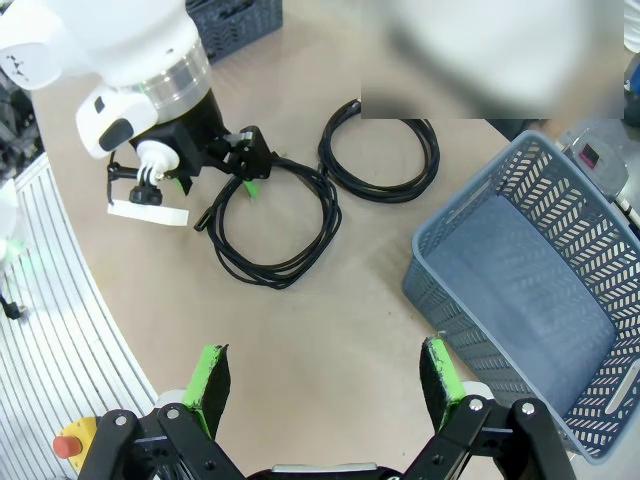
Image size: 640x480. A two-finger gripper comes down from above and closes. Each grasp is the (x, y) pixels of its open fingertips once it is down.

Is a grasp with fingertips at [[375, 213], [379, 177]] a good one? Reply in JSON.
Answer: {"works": true}

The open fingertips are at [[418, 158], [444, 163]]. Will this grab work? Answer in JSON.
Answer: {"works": false, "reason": "blocked"}

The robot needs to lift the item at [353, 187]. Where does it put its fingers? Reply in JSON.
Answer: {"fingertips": [[361, 210], [370, 174]]}

